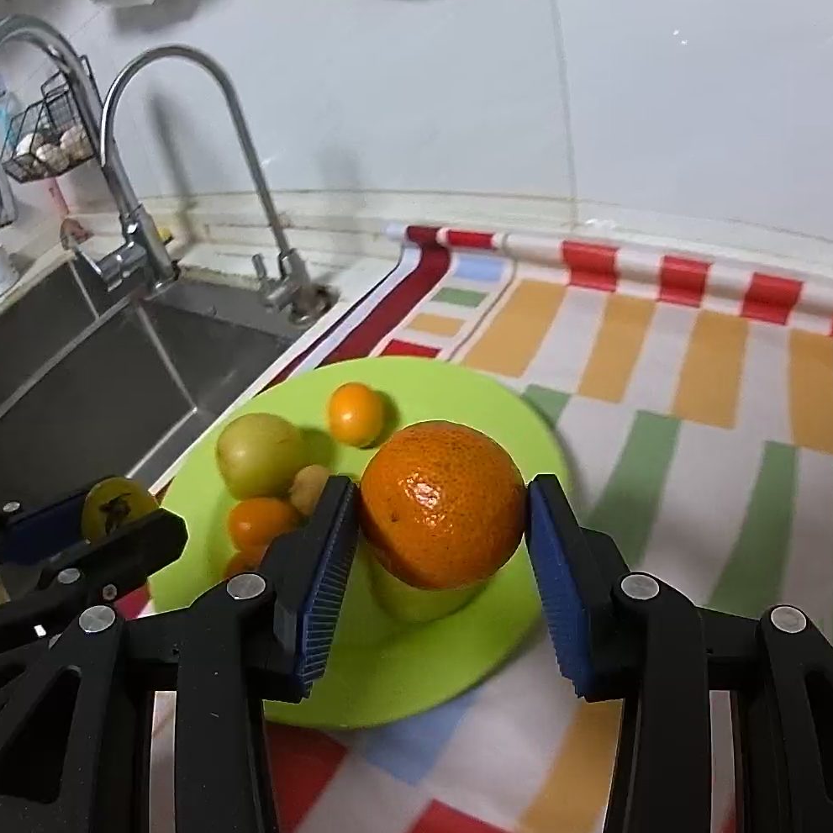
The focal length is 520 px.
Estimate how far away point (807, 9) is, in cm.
19.4
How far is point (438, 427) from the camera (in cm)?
12.2
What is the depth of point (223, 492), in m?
0.269
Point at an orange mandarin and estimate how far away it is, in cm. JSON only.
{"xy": [443, 503], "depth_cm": 10.8}
